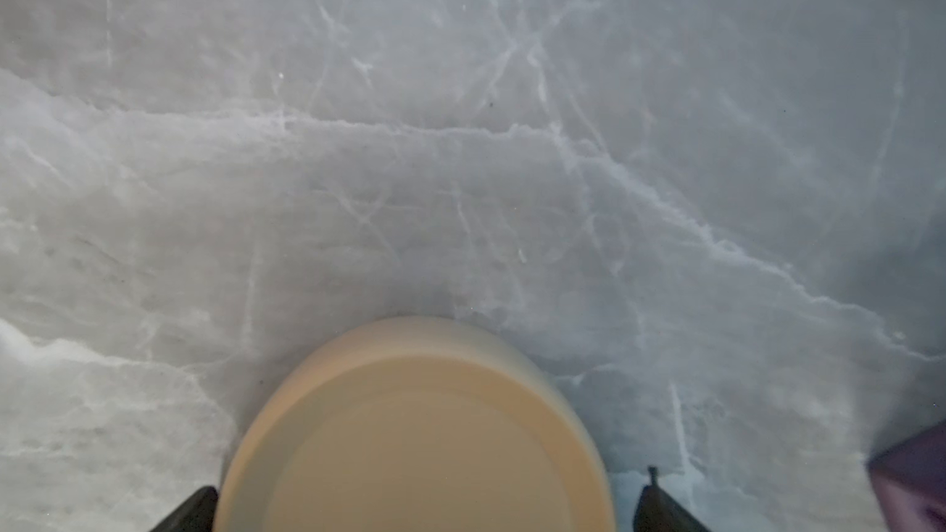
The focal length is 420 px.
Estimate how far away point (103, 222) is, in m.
0.10
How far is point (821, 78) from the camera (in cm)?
10.3
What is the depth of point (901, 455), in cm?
10.3
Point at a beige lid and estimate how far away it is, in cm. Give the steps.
Location: (414, 519)
Edges: (224, 484), (607, 484)
Span in pixels = 607 - 224 = 383 px
True span ≈ 7.3 cm
Distance from the camera = focal length × true span / span in pixels = 420 × 7.3 / 383 = 8.0 cm
